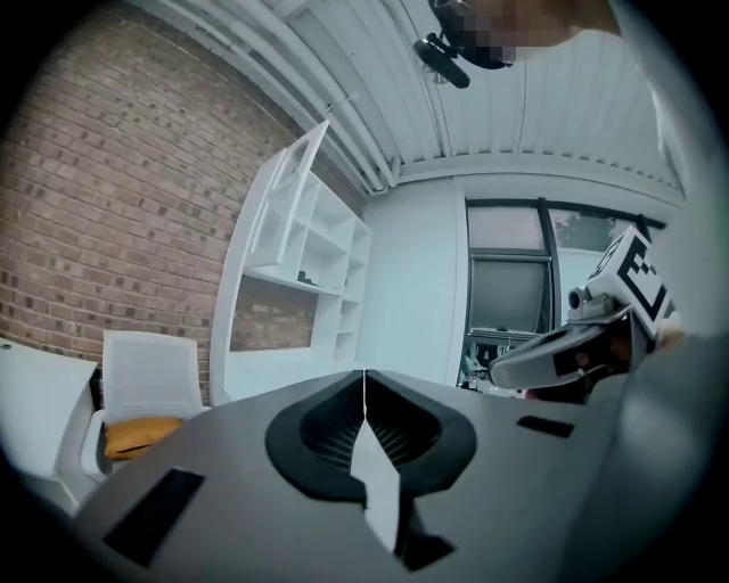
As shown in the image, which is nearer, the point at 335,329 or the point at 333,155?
the point at 335,329

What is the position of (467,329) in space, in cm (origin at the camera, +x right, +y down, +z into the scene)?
(105.8, 42.1, 155.6)

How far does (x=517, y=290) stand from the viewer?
1.442 meters

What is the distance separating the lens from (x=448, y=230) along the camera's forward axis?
4.990ft

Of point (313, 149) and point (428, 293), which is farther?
point (428, 293)

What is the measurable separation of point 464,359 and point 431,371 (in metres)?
0.618

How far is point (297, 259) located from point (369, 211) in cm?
142.1

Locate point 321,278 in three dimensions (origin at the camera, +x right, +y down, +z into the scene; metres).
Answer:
(-0.315, -0.075, 1.304)

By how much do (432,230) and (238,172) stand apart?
164.2cm

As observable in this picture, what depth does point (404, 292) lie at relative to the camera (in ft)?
5.176

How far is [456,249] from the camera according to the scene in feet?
4.765

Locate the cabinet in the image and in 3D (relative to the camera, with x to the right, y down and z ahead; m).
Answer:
[337, 256], at (-0.188, -0.237, 1.277)

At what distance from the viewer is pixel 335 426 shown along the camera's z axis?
0.072 m

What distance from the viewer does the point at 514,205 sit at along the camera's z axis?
1466mm

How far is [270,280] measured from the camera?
0.991 m

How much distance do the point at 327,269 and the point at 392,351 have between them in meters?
0.925

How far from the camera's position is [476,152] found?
1.369m

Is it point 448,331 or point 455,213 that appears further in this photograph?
point 455,213
